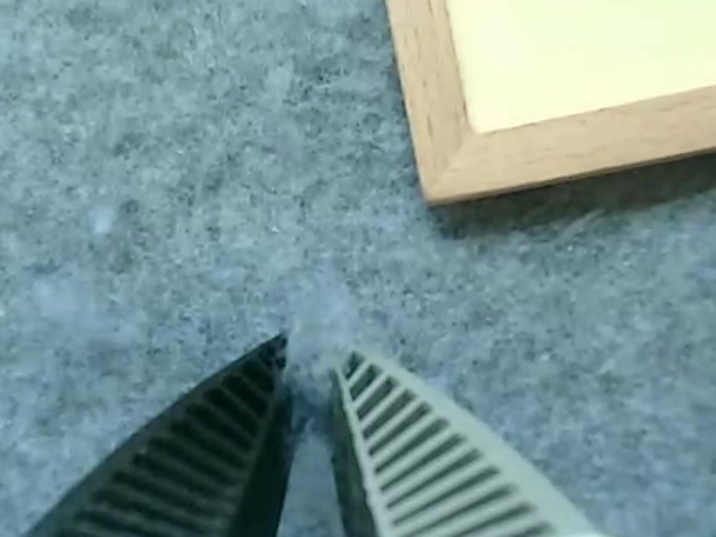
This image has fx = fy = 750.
What's the straight distance from point (416,466) over to point (389,341) in centimetres? Roughly is fine. -> approximately 4 cm
I'd like the distance from the camera to point (608,522). Use centimetres. Roughly is fine. -> approximately 13 cm
Let me check the distance from point (82,419) to point (266,195). Use centimetres. Roughly is fine. -> approximately 5 cm
Which of point (82,419) and point (416,466) is at the front, depth-wise? -> point (416,466)
Depth check: which is nearer the camera, point (267,434) or point (266,195)? -> point (267,434)
What is the depth value of point (259,457) in centimetres? Roughly is fine. -> approximately 10 cm
Is distance camera to point (389,341) smaller than 17 cm? Answer yes or no. -> yes
Between point (267,434) and point (608,522), how far is it in centimetres? Roughly is fine. -> approximately 6 cm
